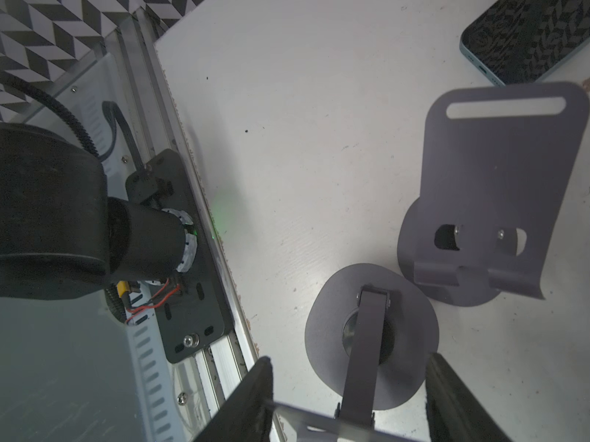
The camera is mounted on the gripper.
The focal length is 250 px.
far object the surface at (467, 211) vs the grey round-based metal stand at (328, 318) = grey round-based metal stand at (328, 318)
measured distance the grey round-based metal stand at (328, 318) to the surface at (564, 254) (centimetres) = 16.8
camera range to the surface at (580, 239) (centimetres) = 13.3
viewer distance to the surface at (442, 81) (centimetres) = 19.6
